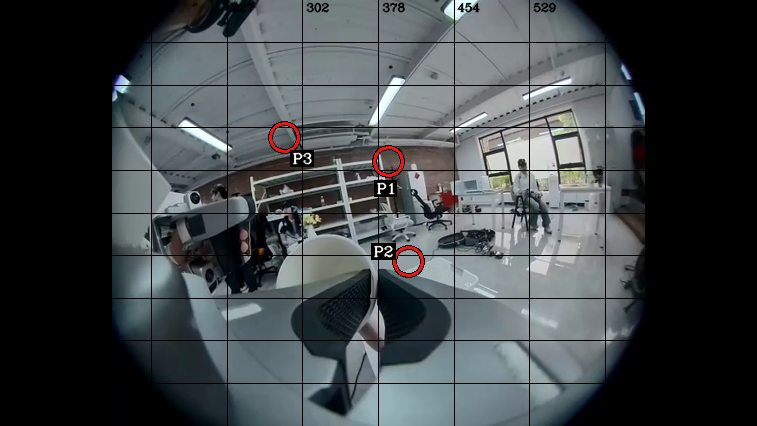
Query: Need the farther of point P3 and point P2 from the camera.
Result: point P3
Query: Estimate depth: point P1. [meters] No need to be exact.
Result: 3.7
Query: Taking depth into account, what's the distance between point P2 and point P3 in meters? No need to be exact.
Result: 3.7
